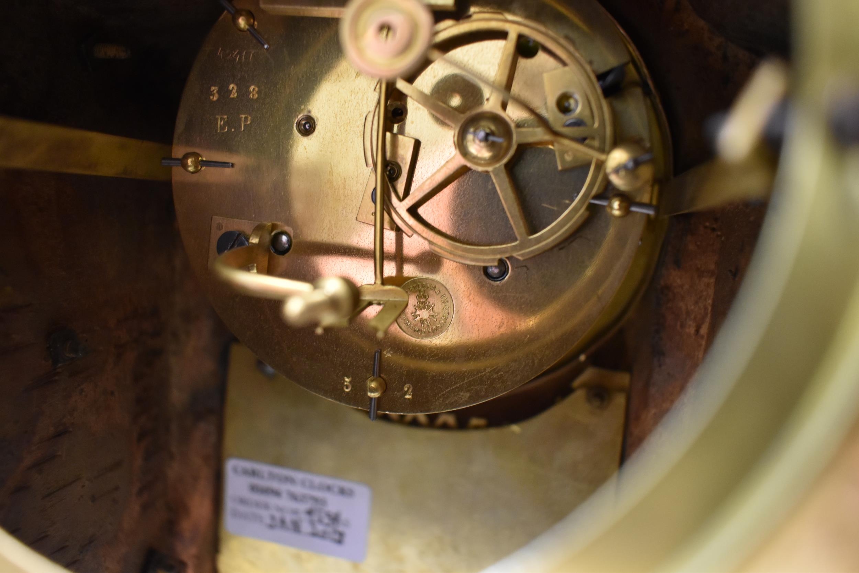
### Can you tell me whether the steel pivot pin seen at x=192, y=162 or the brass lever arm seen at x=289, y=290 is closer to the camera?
the brass lever arm

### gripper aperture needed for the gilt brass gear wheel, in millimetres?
43 mm

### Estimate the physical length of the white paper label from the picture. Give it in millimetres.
35 mm

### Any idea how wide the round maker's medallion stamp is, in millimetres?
12 mm

